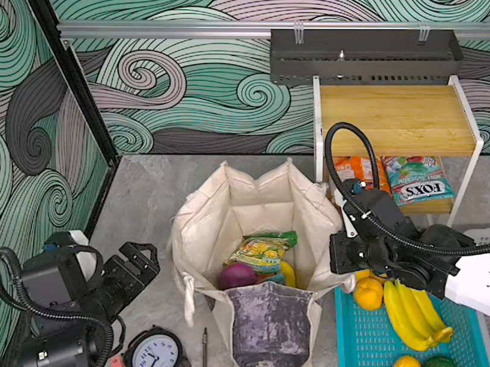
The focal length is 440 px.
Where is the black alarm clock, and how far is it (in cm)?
(153, 357), 84.7 cm
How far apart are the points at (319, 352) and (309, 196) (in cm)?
32.6
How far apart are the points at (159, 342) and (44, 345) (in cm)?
41.8
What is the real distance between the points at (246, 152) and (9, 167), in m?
0.588
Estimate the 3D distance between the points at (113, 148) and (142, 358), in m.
0.633
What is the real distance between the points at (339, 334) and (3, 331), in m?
0.638
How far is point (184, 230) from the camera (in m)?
0.785
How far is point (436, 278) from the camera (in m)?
0.527
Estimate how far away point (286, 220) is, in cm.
97.7
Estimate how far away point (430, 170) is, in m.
0.954
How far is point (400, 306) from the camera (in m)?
0.911
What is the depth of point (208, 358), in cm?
87.5
